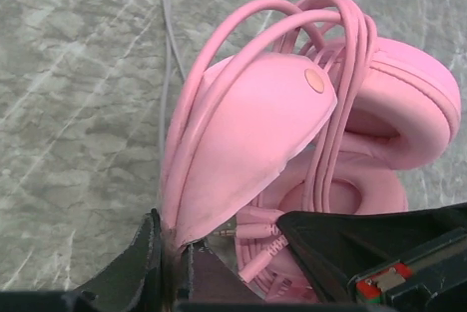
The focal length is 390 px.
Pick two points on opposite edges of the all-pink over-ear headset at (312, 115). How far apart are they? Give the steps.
Physical size ≈ 13.0 cm
Opposite edges: (236, 232), (373, 24)
Size in the image = √((373 - 236)² + (232 - 24)²) = 249 px
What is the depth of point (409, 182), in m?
0.414
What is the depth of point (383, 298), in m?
0.135
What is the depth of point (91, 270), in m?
0.237
